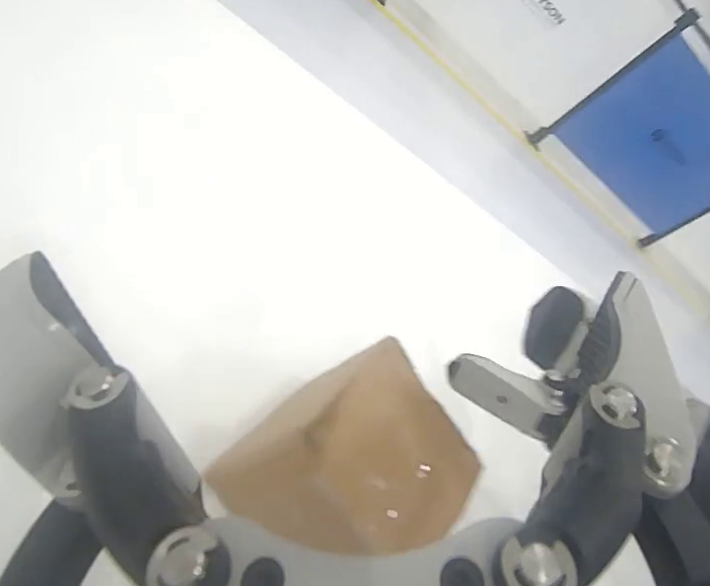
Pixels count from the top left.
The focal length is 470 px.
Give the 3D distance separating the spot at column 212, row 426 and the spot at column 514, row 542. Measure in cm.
20.9 cm
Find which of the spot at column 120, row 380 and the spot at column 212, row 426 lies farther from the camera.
The spot at column 212, row 426
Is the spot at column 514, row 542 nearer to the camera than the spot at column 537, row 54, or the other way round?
The spot at column 514, row 542
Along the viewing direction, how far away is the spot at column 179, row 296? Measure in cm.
27.0 cm
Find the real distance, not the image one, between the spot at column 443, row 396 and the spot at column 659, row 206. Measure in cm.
398.2 cm
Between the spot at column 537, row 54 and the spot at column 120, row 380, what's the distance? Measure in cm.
336.7 cm
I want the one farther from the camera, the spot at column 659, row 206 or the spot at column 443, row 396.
The spot at column 659, row 206
